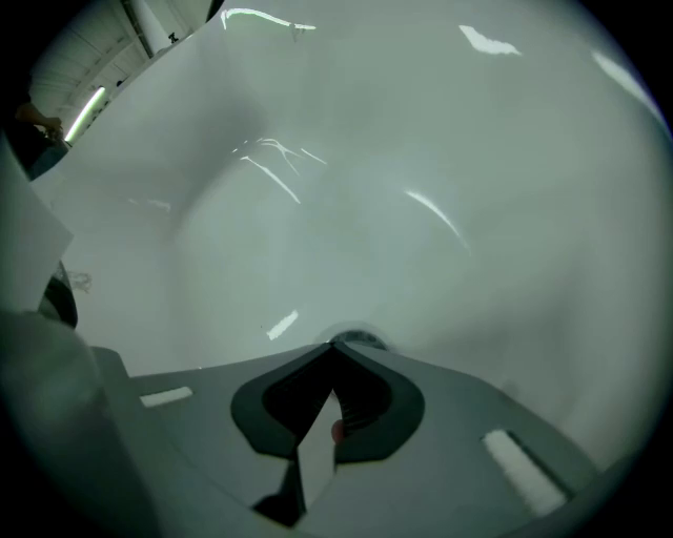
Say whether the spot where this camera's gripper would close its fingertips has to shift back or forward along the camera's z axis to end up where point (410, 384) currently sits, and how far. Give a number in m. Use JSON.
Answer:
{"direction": "back", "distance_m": 0.051}

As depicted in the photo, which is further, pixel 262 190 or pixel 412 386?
pixel 262 190

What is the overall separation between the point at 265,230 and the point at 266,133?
0.316m

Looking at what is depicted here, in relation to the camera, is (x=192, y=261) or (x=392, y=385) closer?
(x=392, y=385)

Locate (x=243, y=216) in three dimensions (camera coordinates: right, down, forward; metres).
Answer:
(-0.205, -0.110, 0.312)

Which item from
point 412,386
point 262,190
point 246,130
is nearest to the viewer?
point 412,386

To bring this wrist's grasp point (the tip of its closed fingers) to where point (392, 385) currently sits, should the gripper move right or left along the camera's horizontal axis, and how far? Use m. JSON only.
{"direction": "right", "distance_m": 0.031}

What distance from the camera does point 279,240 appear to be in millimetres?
273

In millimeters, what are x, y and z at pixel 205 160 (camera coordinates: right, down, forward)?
(-450, -367, 390)

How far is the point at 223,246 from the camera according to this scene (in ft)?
1.020

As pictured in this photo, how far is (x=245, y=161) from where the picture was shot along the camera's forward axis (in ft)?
1.200

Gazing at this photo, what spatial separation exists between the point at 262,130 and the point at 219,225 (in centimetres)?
30.8

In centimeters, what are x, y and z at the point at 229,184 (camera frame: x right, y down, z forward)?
(-29.5, -22.8, 36.1)

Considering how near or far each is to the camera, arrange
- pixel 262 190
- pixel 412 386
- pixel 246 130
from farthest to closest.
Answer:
pixel 246 130
pixel 262 190
pixel 412 386

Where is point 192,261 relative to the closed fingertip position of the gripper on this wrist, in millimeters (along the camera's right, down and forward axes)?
(-366, -68, 223)

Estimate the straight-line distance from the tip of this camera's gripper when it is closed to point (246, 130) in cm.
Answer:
62.8

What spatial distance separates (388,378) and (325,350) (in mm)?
48

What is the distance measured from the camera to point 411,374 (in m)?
0.062

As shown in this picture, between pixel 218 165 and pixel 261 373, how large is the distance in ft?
2.101

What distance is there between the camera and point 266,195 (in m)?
0.305

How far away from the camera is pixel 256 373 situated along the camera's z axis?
0.064m

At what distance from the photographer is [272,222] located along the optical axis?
0.938 ft

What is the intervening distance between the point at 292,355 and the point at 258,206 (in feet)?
1.035

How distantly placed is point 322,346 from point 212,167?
64.9 cm

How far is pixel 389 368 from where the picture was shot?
0.069 m

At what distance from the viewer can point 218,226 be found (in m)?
0.331
